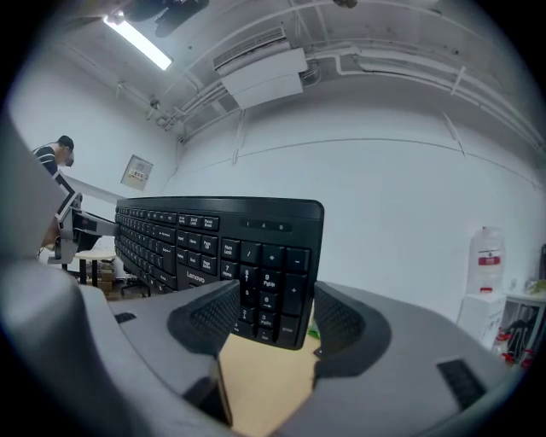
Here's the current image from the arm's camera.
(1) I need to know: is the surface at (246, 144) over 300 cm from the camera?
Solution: no
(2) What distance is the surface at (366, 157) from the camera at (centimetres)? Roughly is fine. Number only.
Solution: 86
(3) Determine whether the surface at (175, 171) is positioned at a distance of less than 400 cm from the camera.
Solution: yes
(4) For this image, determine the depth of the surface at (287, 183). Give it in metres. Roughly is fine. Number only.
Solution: 1.08
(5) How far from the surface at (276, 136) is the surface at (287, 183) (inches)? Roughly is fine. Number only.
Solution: 25
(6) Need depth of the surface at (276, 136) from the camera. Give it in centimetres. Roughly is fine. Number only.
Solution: 127
